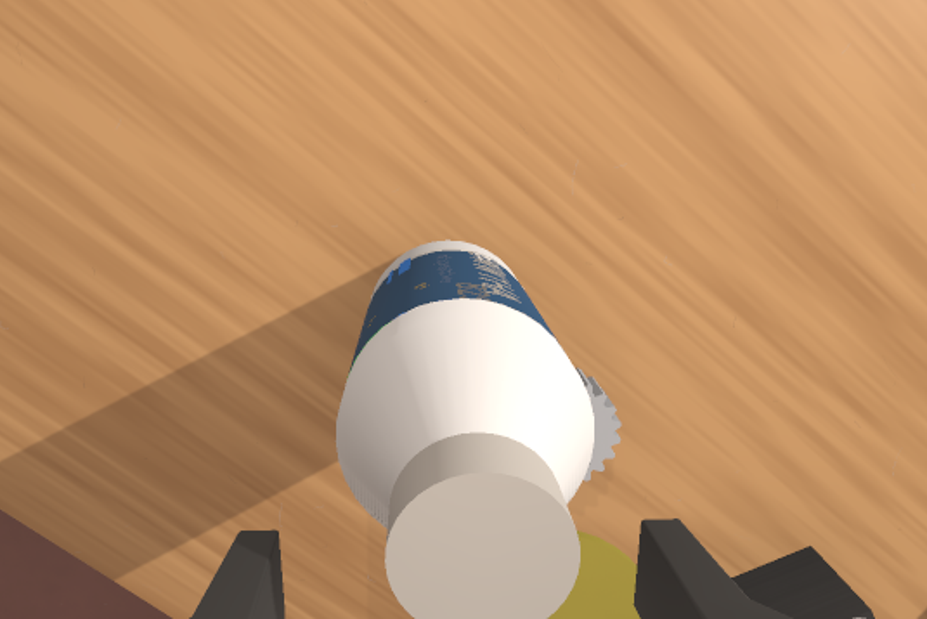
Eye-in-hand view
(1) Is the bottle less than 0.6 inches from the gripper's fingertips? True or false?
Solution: false
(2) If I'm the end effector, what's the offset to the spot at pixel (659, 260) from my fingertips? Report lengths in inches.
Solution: right 3.0 inches, then up 1.5 inches, then forward 4.2 inches
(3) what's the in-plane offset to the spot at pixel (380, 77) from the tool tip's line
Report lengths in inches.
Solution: left 0.7 inches, then up 3.9 inches
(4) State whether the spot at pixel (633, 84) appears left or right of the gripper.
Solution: right
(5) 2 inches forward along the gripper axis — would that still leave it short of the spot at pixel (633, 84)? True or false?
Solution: true
